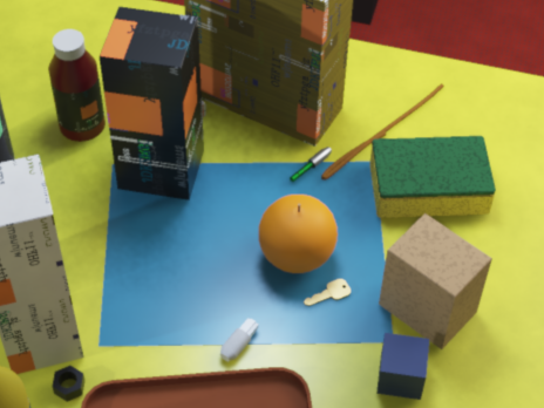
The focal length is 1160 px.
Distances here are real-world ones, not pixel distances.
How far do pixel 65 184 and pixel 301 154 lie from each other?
9.62 inches

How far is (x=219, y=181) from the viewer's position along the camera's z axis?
3.857 ft

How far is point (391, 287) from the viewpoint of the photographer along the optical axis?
105.2 cm

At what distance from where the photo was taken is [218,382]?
1030 mm

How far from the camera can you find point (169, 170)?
3.698 ft

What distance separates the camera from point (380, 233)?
113.8 centimetres

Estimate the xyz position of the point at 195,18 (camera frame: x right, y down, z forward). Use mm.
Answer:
(-70, -169, 1051)

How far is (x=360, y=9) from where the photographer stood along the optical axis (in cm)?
249.9

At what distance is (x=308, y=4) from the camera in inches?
41.76

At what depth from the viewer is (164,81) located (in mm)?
1029

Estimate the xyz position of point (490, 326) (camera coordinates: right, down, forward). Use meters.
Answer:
(0.202, 0.113, 1.074)

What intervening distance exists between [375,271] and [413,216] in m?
0.08
